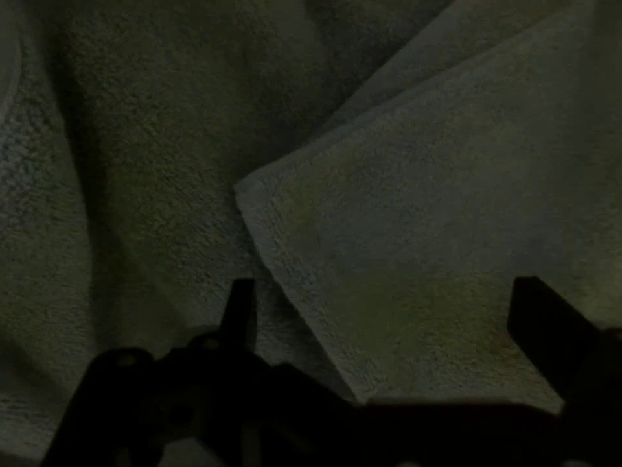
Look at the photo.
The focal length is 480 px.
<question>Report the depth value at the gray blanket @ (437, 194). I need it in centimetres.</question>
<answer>Around 22.3 cm</answer>
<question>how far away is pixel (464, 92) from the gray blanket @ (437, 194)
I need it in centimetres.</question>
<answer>Around 4.8 cm</answer>
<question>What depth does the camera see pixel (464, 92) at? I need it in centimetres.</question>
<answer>Around 22.1 cm</answer>
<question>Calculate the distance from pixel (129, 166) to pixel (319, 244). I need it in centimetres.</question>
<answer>Around 8.9 cm</answer>
